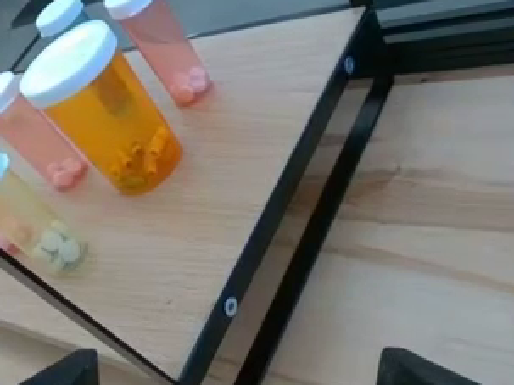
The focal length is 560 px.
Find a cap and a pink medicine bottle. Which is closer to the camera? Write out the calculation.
Cap: pixel (72, 61), depth ≈ 19.7 cm
Pink medicine bottle: pixel (136, 4), depth ≈ 22.0 cm
Comparison: 19.7 < 22.0
Closer to the camera: cap
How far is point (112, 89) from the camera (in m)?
0.205
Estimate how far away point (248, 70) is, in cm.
24.6
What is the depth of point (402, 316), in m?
0.211
